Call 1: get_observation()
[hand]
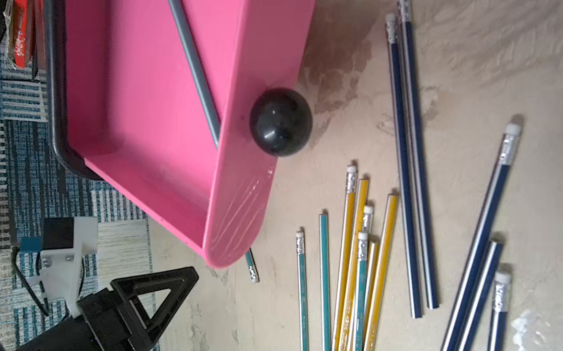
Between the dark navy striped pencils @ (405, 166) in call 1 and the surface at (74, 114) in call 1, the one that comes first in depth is the dark navy striped pencils @ (405, 166) in call 1.
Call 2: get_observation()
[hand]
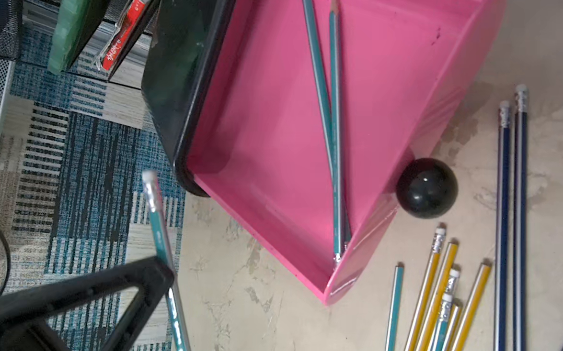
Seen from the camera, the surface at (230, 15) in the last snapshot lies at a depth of 9.3in.
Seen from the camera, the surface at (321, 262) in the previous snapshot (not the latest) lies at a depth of 10.9in.
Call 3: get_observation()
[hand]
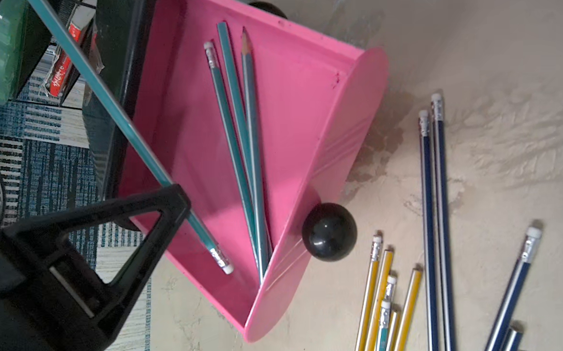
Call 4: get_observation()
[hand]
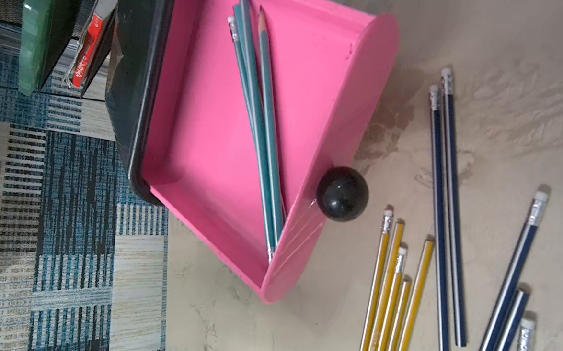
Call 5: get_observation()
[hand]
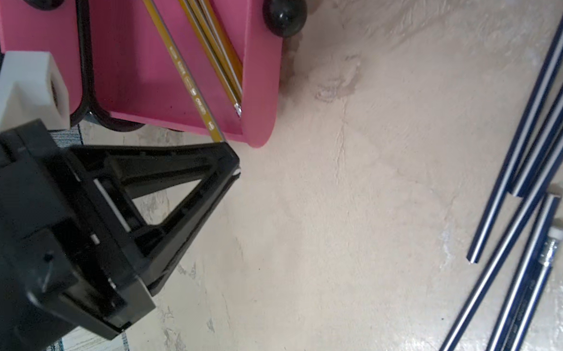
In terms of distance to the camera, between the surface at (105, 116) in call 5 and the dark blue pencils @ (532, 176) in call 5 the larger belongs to the surface at (105, 116) in call 5.
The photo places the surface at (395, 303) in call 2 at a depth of 11.1in.
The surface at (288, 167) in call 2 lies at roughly 10.0in from the camera.
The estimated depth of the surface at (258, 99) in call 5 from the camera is 9.8in.
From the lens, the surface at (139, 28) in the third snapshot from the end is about 8.9in away.
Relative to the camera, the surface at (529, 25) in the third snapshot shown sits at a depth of 8.1in.
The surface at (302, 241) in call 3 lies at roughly 7.5in from the camera.
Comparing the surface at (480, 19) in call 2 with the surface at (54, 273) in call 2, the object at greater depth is the surface at (54, 273) in call 2.
